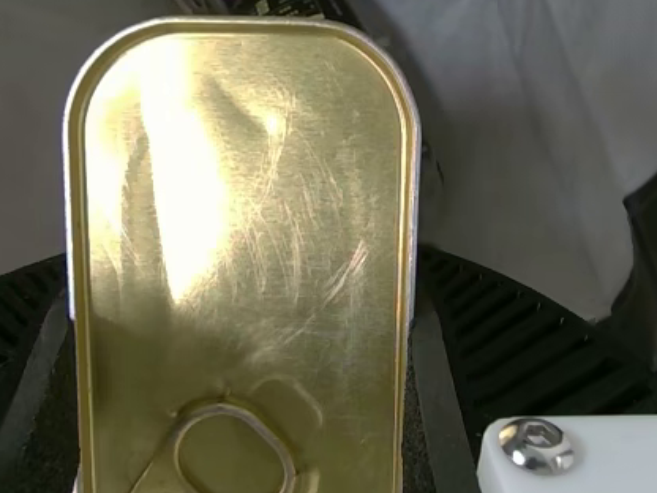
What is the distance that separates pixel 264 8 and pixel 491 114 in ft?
0.376

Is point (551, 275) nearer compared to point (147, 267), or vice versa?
point (147, 267)

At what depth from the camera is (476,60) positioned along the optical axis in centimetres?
30.3

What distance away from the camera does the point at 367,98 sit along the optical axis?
9.3 centimetres

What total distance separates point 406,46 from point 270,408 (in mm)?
248

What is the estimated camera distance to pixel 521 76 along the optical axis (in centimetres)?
29.7

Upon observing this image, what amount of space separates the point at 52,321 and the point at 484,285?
0.223 ft

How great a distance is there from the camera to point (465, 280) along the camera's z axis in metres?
0.105

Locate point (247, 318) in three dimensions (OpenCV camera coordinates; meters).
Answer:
(-0.013, 0.011, 0.096)

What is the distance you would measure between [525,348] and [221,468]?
49 mm

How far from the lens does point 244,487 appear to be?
3.85 inches

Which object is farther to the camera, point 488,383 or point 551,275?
point 551,275

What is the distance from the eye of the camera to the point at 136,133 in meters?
0.092

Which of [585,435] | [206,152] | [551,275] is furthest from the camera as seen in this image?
[551,275]

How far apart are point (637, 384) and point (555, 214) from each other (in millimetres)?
203

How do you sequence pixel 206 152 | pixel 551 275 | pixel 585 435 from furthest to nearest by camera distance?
pixel 551 275, pixel 206 152, pixel 585 435

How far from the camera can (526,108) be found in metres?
0.291

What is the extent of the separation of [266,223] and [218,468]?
0.039m

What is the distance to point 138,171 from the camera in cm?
9.2

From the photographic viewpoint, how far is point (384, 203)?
0.095 m

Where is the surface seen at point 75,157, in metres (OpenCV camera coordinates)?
(-0.039, -0.014, 0.092)

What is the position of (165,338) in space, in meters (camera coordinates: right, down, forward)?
(-0.025, 0.014, 0.095)

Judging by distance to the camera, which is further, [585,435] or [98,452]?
[98,452]
